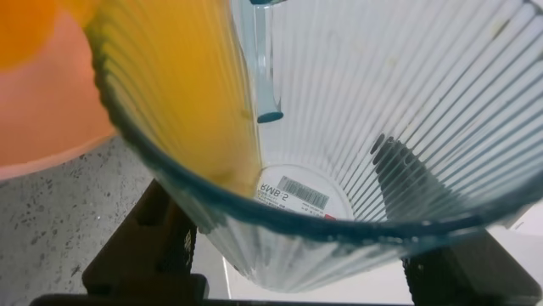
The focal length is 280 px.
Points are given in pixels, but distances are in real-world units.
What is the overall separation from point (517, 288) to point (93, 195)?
0.677ft

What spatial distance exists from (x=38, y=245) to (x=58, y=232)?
1.2 centimetres

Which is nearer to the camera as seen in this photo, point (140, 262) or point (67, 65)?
point (140, 262)

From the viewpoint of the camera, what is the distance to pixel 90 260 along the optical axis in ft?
0.600

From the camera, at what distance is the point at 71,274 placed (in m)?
0.168

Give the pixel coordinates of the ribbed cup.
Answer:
[356, 127]

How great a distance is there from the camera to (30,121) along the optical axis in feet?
0.246

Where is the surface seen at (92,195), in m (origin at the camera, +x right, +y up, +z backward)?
(-0.114, -0.026, -0.176)

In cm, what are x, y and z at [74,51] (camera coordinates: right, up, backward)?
(-7.1, 3.8, -9.9)

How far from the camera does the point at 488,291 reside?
0.063 metres

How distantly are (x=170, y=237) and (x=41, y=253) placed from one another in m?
0.123

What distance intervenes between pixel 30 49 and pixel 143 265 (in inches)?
3.50

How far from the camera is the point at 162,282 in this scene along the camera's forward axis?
2.41 inches

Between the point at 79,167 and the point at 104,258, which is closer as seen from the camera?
the point at 104,258

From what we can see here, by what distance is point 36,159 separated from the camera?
0.061 m

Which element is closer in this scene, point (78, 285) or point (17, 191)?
point (17, 191)

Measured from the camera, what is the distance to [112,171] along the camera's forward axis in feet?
0.630

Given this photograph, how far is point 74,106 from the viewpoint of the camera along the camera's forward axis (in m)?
0.085

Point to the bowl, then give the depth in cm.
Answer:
(51, 119), 7.8 cm
